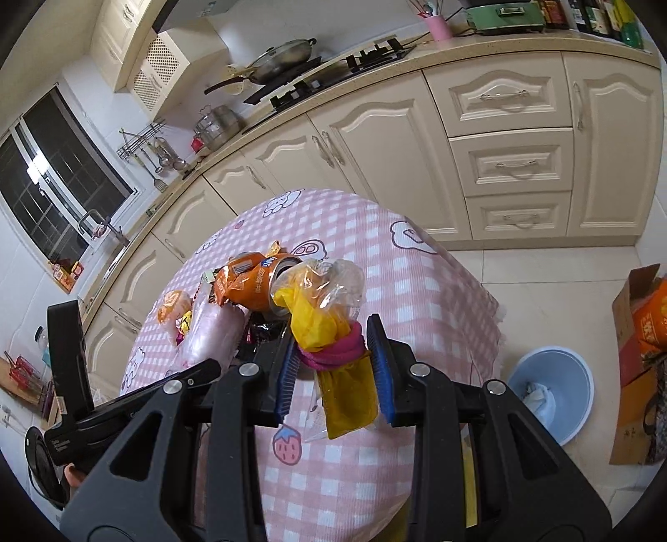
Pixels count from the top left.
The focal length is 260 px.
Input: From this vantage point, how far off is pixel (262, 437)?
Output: 15.6 cm from the camera.
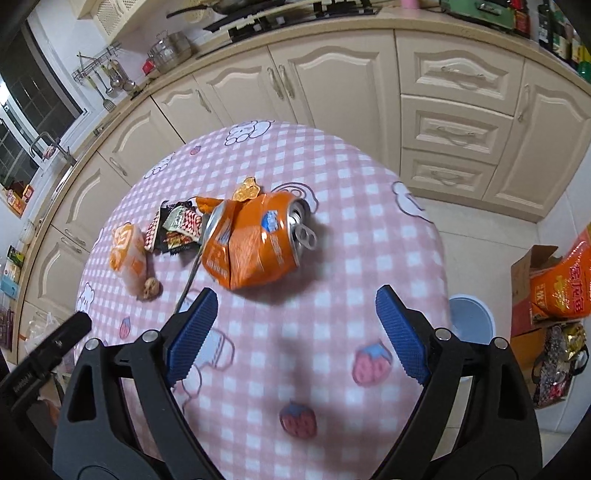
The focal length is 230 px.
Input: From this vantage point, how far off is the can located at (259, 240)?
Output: 14.6 cm from the camera.
